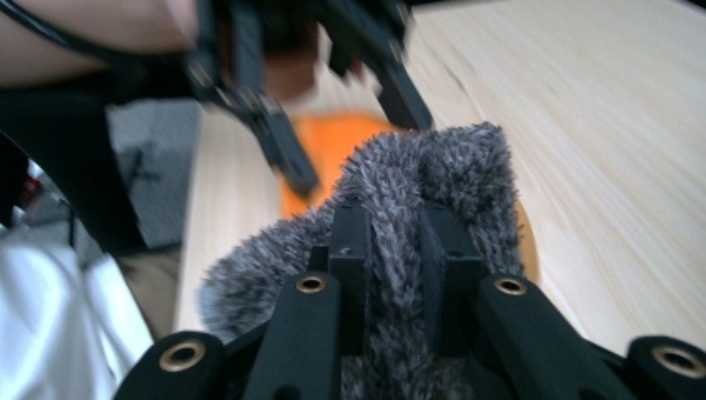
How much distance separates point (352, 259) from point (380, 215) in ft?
0.068

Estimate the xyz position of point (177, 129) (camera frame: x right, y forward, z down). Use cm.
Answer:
(-72.3, 148.9, -29.9)

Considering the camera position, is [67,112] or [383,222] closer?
[383,222]

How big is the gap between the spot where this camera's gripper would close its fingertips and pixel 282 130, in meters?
0.062

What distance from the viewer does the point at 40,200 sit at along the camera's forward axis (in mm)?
1206

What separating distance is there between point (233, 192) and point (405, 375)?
0.236 metres

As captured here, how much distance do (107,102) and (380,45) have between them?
268mm

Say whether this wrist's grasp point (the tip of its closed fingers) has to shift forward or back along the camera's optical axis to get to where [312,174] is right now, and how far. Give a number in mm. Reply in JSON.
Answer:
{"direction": "forward", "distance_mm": 23}

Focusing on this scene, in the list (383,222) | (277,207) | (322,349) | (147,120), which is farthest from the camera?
(147,120)

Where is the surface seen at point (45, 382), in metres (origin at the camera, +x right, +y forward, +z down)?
(-0.192, 0.225, 0.113)

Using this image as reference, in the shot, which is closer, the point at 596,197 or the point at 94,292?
the point at 596,197

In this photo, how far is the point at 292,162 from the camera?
137 millimetres

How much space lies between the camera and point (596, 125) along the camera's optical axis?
311 mm

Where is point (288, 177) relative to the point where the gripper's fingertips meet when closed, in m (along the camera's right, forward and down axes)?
(-0.033, 0.025, -0.017)

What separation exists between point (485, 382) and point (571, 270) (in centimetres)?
19.4

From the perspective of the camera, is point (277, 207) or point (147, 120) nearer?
point (277, 207)

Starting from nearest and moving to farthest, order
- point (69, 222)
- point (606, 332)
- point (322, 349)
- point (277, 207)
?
point (322, 349) → point (606, 332) → point (277, 207) → point (69, 222)

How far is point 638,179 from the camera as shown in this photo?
268 millimetres

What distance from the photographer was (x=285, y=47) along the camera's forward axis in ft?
0.639

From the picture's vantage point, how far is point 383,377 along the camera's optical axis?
3.23 inches

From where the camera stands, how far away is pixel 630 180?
0.268m

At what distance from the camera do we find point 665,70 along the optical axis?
36.0 cm

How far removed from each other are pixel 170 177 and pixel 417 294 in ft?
4.538

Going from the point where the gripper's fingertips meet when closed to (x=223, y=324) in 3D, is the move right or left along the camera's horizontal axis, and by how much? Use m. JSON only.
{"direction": "left", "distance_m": 0.043}

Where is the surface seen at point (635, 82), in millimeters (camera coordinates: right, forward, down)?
(276, 350, -116)

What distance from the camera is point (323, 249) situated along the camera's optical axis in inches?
3.56

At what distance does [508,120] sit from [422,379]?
29.4 centimetres
